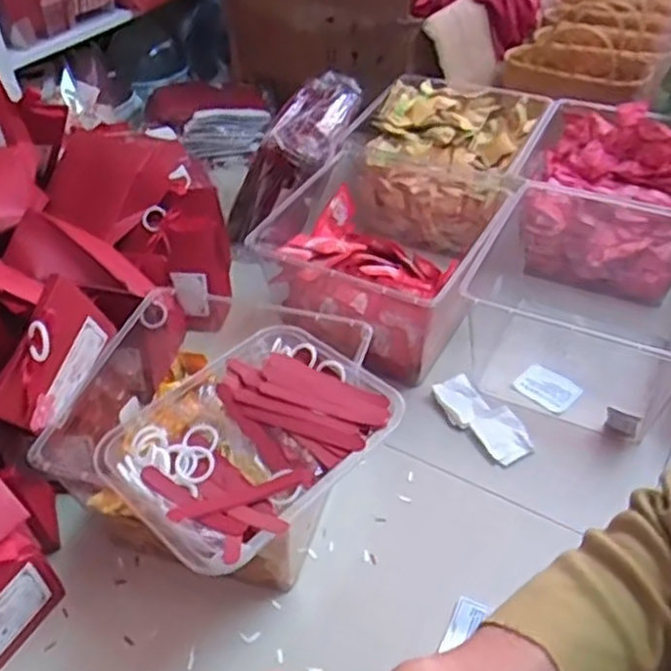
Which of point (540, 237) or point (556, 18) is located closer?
point (540, 237)

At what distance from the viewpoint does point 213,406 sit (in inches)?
29.64

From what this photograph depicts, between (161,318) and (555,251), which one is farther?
(555,251)

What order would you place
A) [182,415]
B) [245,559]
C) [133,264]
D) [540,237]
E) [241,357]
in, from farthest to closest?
[540,237] > [133,264] > [182,415] > [241,357] > [245,559]

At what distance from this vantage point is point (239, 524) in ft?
2.111

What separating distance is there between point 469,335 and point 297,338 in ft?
1.061

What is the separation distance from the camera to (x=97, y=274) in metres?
0.907

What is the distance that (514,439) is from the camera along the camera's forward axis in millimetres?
987

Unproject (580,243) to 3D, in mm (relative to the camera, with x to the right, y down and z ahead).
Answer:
(392, -148, 1157)

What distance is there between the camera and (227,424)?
737 mm

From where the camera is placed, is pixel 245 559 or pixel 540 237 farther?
pixel 540 237

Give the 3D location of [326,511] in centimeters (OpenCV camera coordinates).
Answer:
(-1.2, 22.3, 91.9)

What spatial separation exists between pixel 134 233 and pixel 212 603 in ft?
1.889

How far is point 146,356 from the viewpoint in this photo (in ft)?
3.303

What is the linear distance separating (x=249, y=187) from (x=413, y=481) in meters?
0.592

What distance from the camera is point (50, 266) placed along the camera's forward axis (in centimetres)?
91.0

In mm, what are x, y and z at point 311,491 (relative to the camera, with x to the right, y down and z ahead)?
(-23, 147, 681)

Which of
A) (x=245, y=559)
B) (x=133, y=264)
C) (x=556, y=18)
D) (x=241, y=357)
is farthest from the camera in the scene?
(x=556, y=18)

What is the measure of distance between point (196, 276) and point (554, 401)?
57.2 centimetres

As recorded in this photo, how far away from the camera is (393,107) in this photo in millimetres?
1308

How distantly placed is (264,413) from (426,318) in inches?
13.97

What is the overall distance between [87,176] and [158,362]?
335mm

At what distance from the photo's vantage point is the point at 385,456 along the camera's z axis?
97.6 cm
